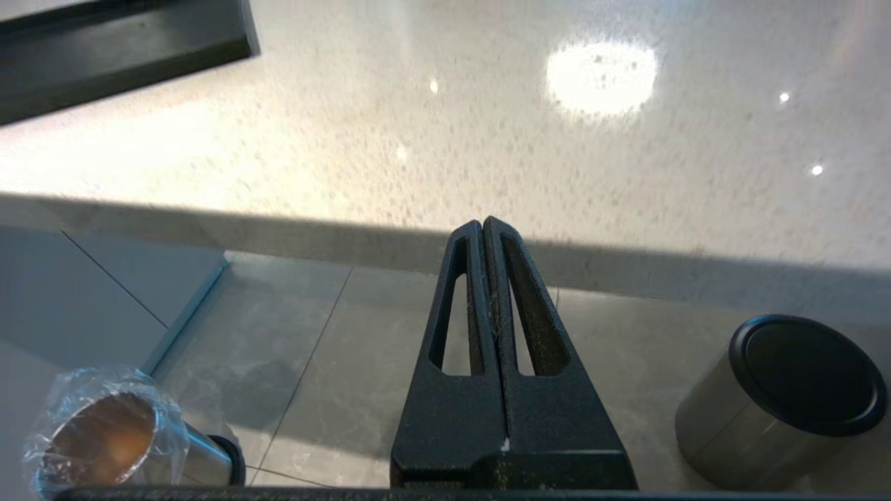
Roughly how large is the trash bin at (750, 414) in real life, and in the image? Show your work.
Physical size ~ 35.2 cm
Edges: (686, 459), (854, 344)
Apparent size = sqrt((854 - 686)**2 + (459 - 344)**2) = 204 px
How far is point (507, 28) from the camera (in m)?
0.389
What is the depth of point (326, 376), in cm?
107.6
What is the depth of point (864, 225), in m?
0.212
